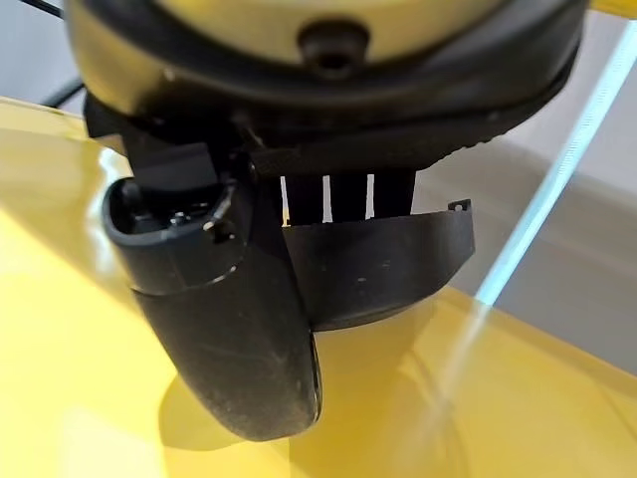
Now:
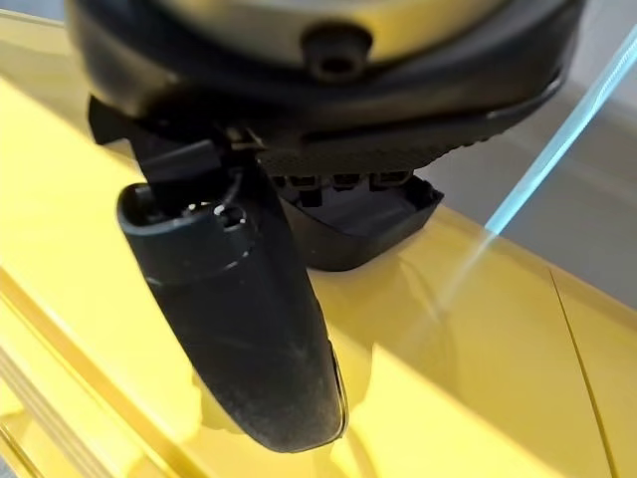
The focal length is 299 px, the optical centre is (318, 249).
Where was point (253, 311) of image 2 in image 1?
on the gripper
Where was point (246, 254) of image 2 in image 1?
on the gripper
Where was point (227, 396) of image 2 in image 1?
on the gripper
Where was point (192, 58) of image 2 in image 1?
on the gripper
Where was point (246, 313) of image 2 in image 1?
on the gripper
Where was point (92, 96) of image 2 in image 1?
on the gripper
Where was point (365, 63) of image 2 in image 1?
on the gripper
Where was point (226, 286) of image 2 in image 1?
on the gripper
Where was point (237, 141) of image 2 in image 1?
on the gripper
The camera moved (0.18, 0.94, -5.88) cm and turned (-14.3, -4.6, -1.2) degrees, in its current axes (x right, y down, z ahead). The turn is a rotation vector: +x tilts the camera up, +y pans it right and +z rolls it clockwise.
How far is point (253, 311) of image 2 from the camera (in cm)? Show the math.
Same point in image 1: it moves with the camera, so can't triangulate
Depth ≈ 6.4 cm
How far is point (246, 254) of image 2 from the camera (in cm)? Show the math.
Same point in image 1: it moves with the camera, so can't triangulate
Depth ≈ 5.9 cm
